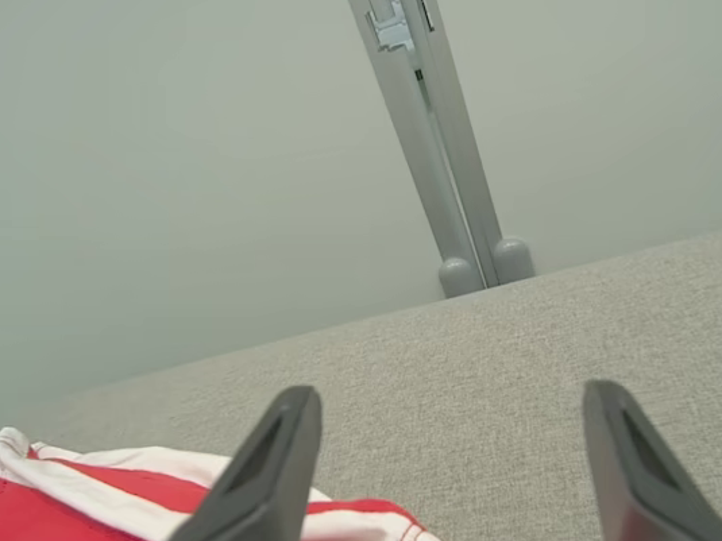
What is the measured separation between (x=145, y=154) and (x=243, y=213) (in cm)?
11.1

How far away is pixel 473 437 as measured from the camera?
267mm

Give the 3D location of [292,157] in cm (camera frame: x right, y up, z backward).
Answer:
(-6.7, 11.2, -69.2)

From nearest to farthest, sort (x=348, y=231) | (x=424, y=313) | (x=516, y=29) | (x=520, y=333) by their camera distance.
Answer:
(x=520, y=333), (x=424, y=313), (x=516, y=29), (x=348, y=231)

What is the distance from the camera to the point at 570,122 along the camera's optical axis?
0.636 metres

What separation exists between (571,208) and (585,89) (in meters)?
0.114

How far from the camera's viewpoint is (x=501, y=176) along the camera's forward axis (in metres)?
0.667

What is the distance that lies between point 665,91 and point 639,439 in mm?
606

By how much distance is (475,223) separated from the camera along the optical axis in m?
0.683

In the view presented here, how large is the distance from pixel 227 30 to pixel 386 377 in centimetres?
44.2

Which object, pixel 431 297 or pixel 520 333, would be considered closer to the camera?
pixel 520 333

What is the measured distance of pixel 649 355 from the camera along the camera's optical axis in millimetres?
275

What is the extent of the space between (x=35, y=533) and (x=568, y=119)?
548 mm

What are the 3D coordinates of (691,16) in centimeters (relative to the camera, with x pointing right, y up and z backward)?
(29.1, 22.4, -58.4)

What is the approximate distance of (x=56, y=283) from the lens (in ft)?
2.562

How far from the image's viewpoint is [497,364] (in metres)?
0.310

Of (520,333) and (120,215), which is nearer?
(520,333)

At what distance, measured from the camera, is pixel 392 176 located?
68.3 centimetres

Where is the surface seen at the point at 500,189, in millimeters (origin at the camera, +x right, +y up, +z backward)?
(140, 81, -672)

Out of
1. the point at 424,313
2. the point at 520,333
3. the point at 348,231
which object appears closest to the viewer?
the point at 520,333

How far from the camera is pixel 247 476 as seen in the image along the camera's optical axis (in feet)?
0.292

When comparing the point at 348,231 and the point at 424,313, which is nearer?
the point at 424,313

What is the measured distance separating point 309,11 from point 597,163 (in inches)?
12.00
